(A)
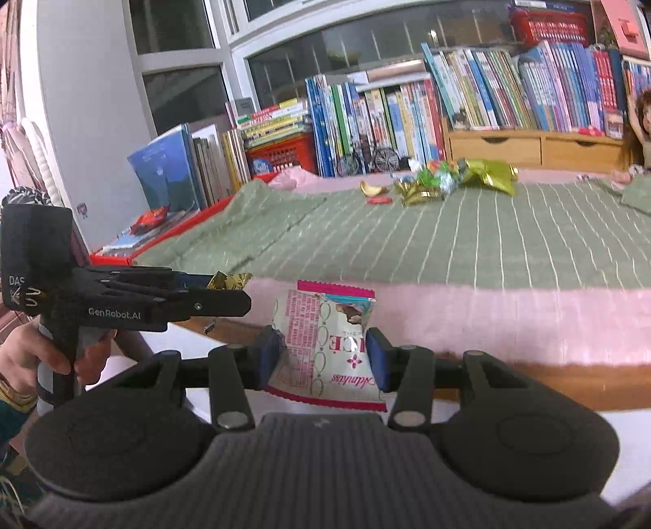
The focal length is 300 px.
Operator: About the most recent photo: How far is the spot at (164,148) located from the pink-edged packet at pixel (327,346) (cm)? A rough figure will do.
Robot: ~72 centimetres
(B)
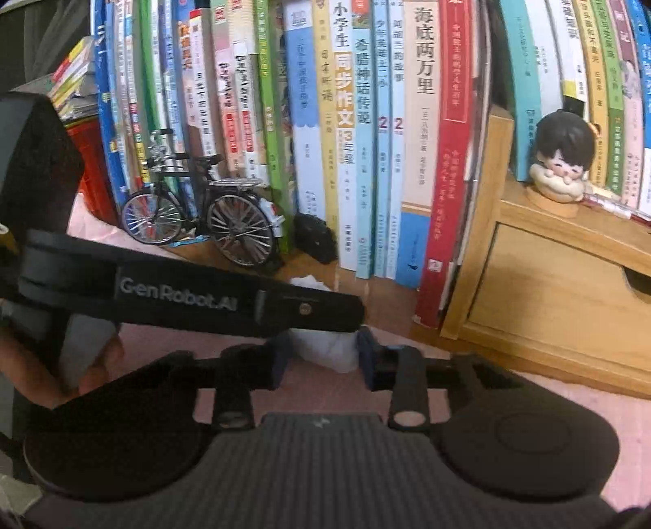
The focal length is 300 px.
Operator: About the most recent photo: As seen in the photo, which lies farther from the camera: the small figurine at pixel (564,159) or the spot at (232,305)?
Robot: the small figurine at pixel (564,159)
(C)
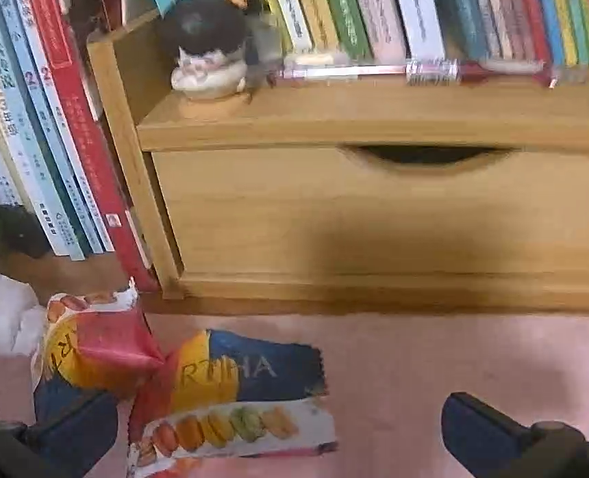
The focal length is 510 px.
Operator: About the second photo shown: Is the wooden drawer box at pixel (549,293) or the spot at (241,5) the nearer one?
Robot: the wooden drawer box at pixel (549,293)
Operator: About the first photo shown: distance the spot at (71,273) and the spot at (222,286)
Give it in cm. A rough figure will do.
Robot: ~13 centimetres
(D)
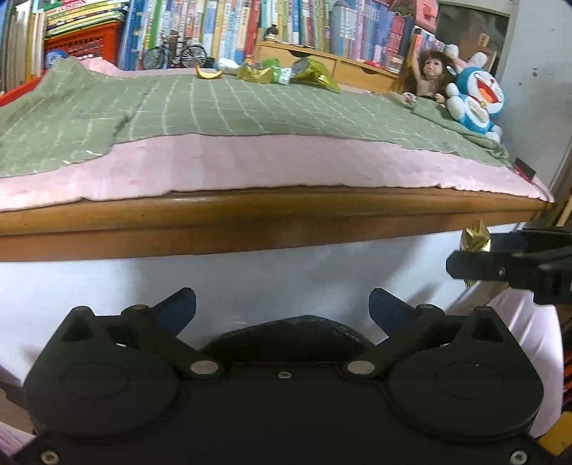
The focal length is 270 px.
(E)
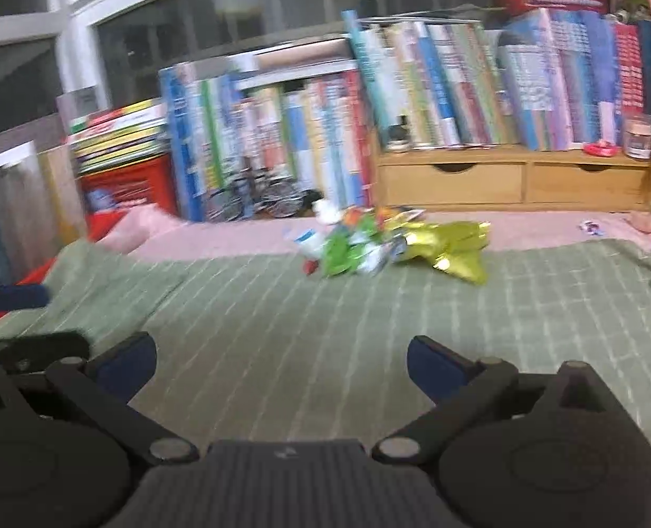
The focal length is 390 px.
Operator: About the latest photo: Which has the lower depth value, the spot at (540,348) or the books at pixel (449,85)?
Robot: the spot at (540,348)
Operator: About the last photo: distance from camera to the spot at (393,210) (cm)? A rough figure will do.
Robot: ~54 centimetres
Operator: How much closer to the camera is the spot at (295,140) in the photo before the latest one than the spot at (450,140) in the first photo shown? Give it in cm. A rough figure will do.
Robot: 40 centimetres
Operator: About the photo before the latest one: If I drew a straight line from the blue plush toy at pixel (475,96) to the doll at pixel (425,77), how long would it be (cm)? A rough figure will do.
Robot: ~18 centimetres
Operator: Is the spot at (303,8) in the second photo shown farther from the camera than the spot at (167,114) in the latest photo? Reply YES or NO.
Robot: NO
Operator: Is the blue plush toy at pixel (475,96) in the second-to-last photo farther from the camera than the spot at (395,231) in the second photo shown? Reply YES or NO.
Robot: YES
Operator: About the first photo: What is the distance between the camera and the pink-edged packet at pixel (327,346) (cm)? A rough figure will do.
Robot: ~12 centimetres
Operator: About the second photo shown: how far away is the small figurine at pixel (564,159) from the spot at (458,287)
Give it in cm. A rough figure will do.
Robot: ~10 centimetres
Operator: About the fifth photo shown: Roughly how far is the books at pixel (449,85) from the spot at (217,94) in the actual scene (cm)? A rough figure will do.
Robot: ~39 centimetres
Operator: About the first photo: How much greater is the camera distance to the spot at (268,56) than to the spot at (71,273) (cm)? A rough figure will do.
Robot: ~81 centimetres
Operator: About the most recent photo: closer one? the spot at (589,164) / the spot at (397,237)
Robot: the spot at (397,237)
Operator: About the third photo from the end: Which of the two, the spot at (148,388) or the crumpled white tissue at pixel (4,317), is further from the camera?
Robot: the crumpled white tissue at pixel (4,317)
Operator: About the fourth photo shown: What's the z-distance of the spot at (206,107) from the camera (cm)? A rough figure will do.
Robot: ~27 centimetres
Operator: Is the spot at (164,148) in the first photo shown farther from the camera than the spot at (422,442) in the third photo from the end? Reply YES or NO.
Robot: YES
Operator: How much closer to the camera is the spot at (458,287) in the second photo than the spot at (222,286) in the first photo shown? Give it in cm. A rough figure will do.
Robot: 4 centimetres
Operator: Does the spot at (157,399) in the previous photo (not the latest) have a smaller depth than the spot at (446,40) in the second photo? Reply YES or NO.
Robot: YES
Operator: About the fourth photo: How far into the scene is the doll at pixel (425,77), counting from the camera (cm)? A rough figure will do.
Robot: ~65 centimetres
